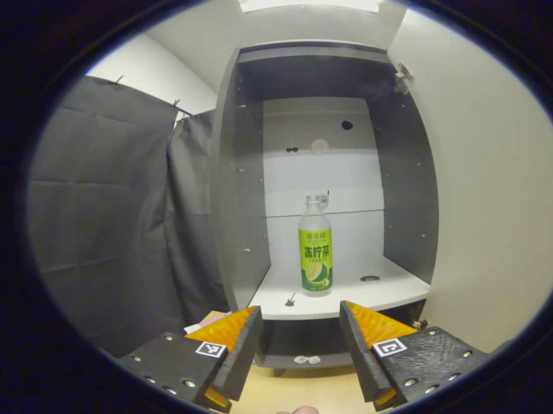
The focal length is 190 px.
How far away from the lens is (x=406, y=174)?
1.173ft

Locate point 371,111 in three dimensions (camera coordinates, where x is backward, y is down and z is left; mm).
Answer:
(-497, -382, -317)

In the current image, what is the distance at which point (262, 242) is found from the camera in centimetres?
49.6

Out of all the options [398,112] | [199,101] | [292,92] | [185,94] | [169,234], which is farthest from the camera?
[199,101]

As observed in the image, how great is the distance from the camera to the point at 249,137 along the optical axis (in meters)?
0.42

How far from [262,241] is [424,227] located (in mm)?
408

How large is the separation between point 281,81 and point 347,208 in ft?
1.62

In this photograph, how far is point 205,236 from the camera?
90.4cm

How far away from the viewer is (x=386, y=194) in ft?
1.59

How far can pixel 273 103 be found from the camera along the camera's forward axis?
0.57 m

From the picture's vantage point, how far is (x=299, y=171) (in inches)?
21.84

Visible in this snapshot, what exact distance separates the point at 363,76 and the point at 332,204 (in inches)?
18.32

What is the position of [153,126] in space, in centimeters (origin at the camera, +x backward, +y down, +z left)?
(-86.7, -57.6, 79.8)

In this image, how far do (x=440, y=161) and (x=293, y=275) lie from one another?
1.495 ft

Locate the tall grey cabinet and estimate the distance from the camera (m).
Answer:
[239, 172], 0.346 m

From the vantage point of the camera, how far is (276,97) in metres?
0.56

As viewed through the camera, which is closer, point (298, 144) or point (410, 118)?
point (410, 118)

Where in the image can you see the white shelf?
[383, 293]

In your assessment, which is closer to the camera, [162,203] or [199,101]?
[162,203]
